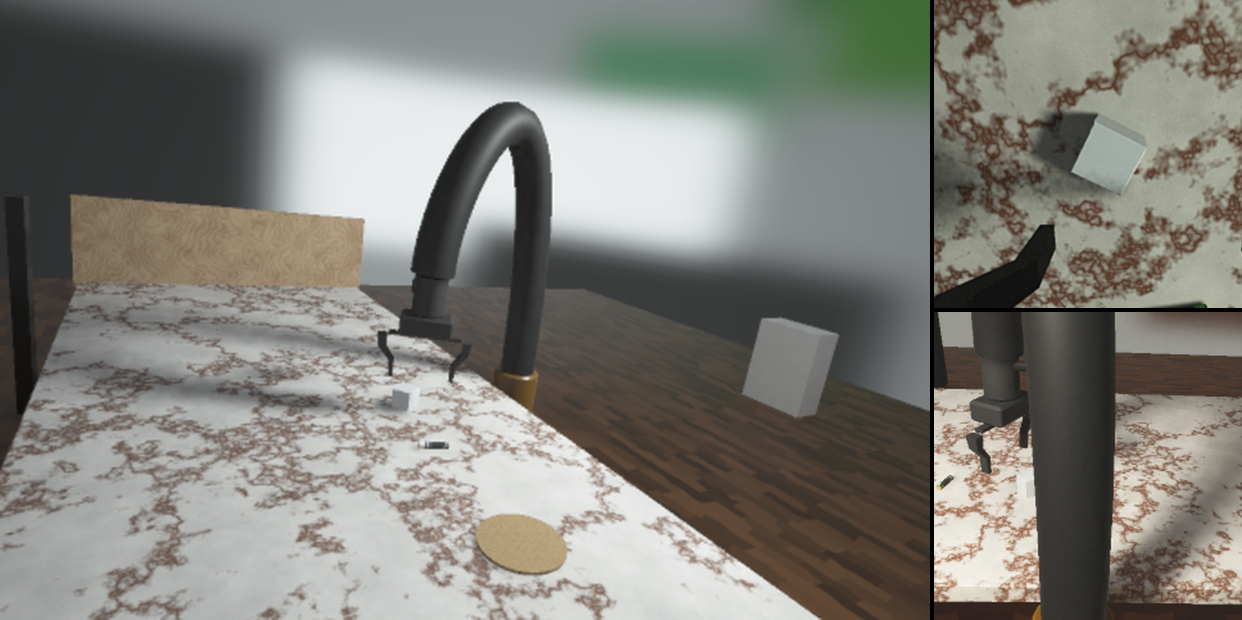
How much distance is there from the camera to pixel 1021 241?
222 mm

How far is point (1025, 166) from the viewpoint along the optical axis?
0.204 m

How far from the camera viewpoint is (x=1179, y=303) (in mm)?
219

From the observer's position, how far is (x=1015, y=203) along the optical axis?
0.699 ft

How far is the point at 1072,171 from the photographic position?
0.164 meters

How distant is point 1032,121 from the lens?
194 millimetres

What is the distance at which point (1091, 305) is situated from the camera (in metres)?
0.230

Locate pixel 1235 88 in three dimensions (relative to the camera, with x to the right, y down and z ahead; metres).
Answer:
(0.094, -0.041, 0.169)

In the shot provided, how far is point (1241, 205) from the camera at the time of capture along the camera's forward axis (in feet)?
0.621

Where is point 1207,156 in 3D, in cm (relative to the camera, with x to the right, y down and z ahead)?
(8.2, 0.2, 18.3)

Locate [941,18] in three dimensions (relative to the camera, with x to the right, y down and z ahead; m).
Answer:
(-0.088, -0.082, 0.184)

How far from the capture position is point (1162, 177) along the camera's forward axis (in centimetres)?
19.2
